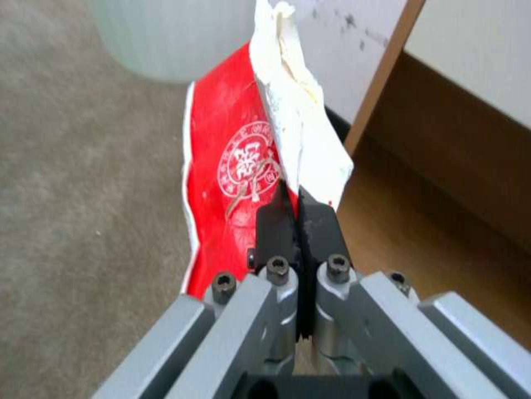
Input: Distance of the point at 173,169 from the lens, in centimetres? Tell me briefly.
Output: It's 48.2 cm away.
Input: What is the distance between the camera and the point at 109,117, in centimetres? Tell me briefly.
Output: About 50.7 cm.
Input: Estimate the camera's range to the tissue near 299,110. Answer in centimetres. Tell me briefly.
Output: Close to 12.8 cm.
